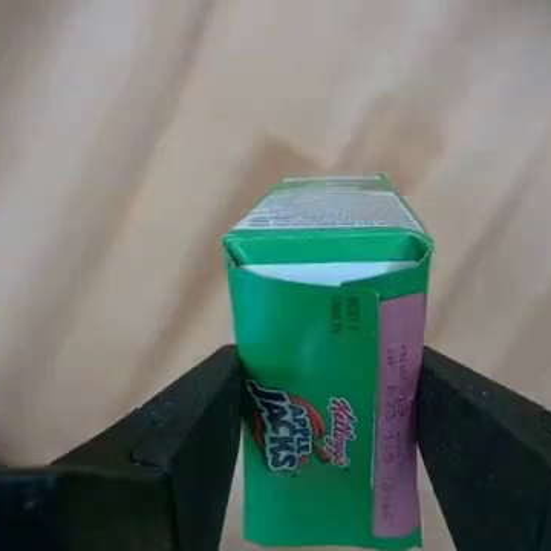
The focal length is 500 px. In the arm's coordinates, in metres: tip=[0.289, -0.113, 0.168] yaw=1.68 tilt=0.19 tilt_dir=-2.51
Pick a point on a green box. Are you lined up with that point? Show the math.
Green box: at (329, 245)
Where the gripper would land: (327, 366)
Offset right in the image ≈ 0.001 m
Offset up in the image ≈ 0.028 m
Image right, in the arm's axes = (cos(yaw), sin(yaw)) = (cos(1.68), sin(1.68)) = (-0.109, 0.994)
Image up, in the arm's axes = (-sin(yaw), cos(yaw)) = (-0.994, -0.109)
Move = offset right × image right + offset up × image up = 0.001 × (-0.109, 0.994) + 0.028 × (-0.994, -0.109) = (-0.028, -0.002) m
Goal = tip + move = (0.289, -0.113) + (-0.028, -0.002) = (0.261, -0.115) m
Distance to move = √((-0.028)² + (-0.002)²) = 0.028 m
Lined up (within 0.02 m)? 0.028 ≥ 0.02, so no
